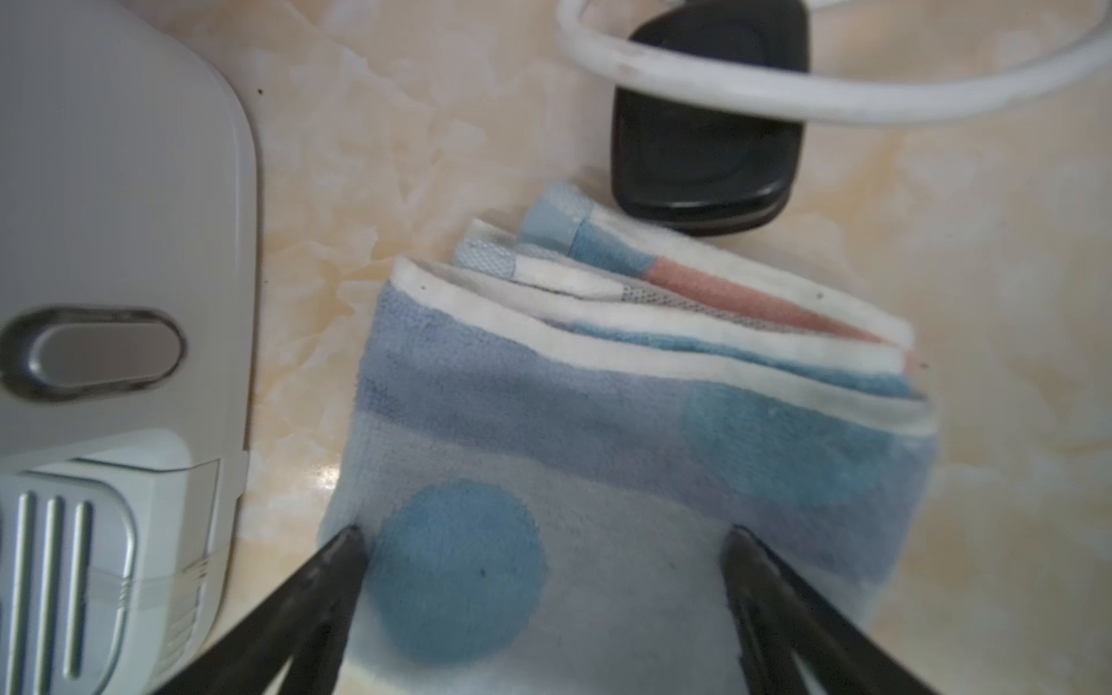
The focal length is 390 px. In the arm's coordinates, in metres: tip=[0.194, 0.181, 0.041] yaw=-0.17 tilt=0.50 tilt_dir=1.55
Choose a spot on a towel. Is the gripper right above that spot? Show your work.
Towel: at (573, 430)
Going straight down, the gripper lands at: (553, 503)
Offset right in the image: about 0.007 m
Offset up in the image: about 0.028 m
Image right, in the arm's axes = (cos(yaw), sin(yaw)) = (cos(-0.17), sin(-0.17)) = (0.986, -0.169)
Image up, in the arm's axes = (-sin(yaw), cos(yaw)) = (0.169, 0.986)
Move = offset right * image right + offset up * image up = 0.007 * (0.986, -0.169) + 0.028 * (0.169, 0.986) = (0.012, 0.026) m
Goal = tip + move = (0.194, 0.181) + (0.012, 0.026) = (0.206, 0.207) m
Length of the move = sqrt(0.012^2 + 0.026^2) = 0.029 m
Lined up (within 0.02 m)? 0.029 >= 0.02, so no
